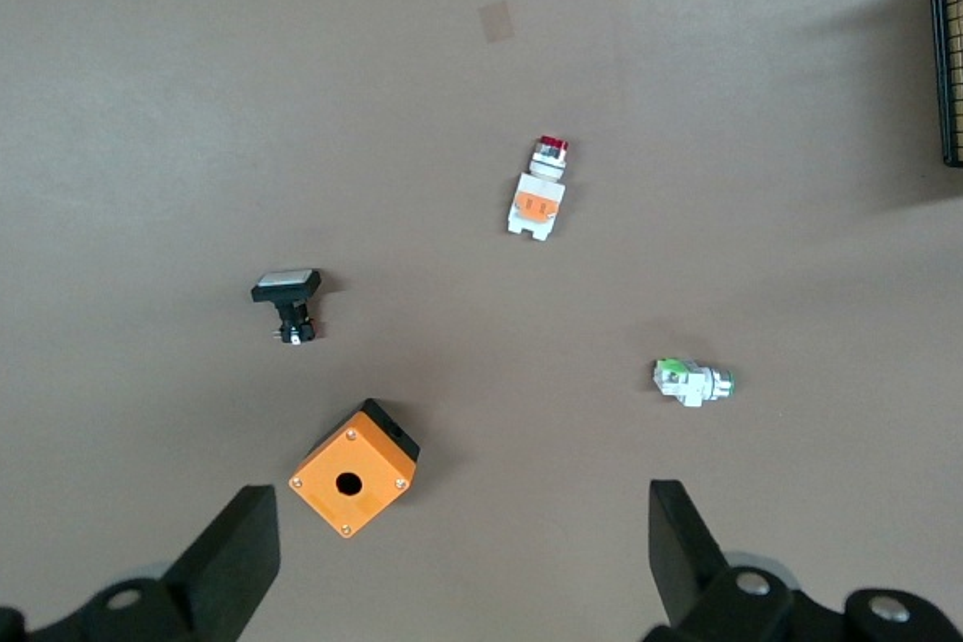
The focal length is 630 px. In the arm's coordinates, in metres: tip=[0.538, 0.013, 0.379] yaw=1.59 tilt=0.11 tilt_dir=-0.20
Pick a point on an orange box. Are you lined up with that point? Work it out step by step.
Orange box: at (359, 470)
Spot straight below the gripper: (505, 244)
Offset right in the image ≈ -0.120 m
Offset up in the image ≈ -0.175 m
Image right, in the arm's axes = (cos(yaw), sin(yaw)) = (cos(1.59), sin(1.59)) = (-0.019, 1.000)
Image up, in the arm's axes = (-sin(yaw), cos(yaw)) = (-1.000, -0.019)
Move = offset right × image right + offset up × image up = -0.120 × (-0.019, 1.000) + (-0.175) × (-1.000, -0.019) = (0.177, -0.117) m
New position = tip + move = (0.538, 0.013) + (0.177, -0.117) = (0.715, -0.104) m
Length of the move = √(0.177² + (-0.117)²) = 0.212 m
Lined up (within 0.02 m)? 0.212 ≥ 0.02, so no
